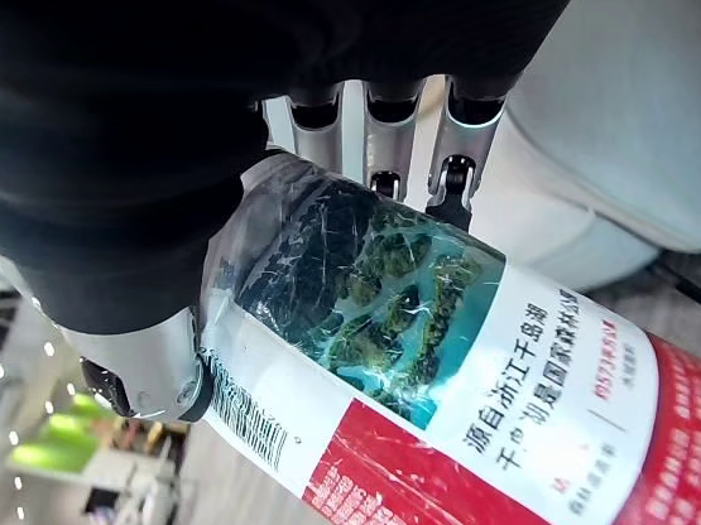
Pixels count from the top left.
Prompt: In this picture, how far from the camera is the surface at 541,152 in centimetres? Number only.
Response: 40.0

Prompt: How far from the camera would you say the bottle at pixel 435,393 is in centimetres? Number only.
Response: 7.9

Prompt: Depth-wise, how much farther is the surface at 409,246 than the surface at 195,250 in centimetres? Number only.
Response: 3.0

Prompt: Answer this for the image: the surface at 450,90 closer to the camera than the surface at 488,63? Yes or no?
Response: no

